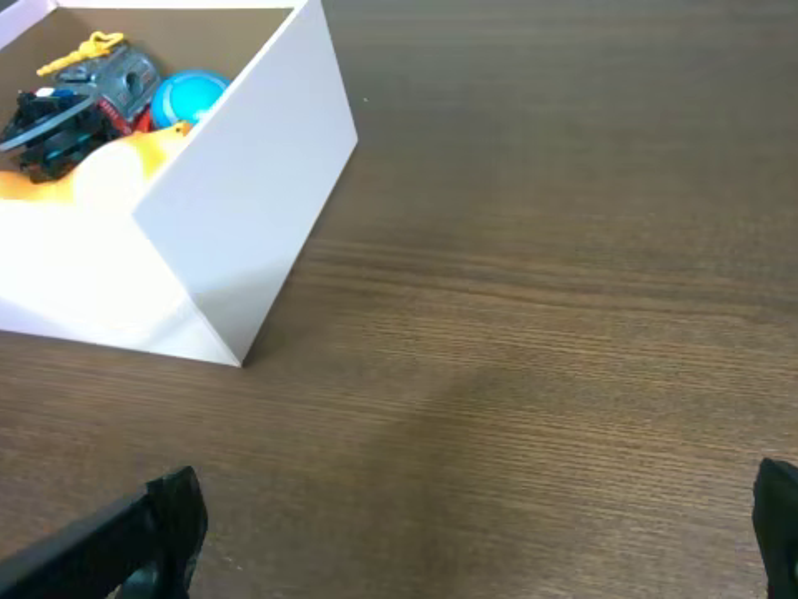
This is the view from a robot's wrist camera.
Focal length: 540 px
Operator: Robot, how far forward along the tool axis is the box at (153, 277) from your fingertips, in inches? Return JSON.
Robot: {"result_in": 5.2}
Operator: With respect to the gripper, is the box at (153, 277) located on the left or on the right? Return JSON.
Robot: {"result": "left"}
